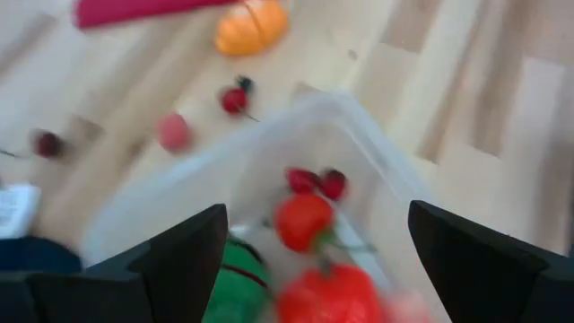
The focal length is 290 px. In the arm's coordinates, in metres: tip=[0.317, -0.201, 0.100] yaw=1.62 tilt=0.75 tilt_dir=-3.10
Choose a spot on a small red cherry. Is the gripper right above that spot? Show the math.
Small red cherry: pixel (334, 179)
Where the gripper would land: (307, 242)
Offset right in the picture ≈ 0.020 m
Offset up in the picture ≈ 0.043 m
Picture right, in the arm's axes = (cos(yaw), sin(yaw)) = (cos(1.62), sin(1.62)) = (-0.049, 0.999)
Picture up, in the arm's axes = (-sin(yaw), cos(yaw)) = (-0.999, -0.049)
Move = offset right · picture right + offset up · picture up = 0.020 · (-0.049, 0.999) + 0.043 · (-0.999, -0.049) = (-0.044, 0.018) m
New position = tip + move = (0.317, -0.201) + (-0.044, 0.018) = (0.273, -0.183) m
Length of the move = √((-0.044)² + 0.018²) = 0.048 m
Lined up (within 0.02 m)? 0.048 ≥ 0.02, so no
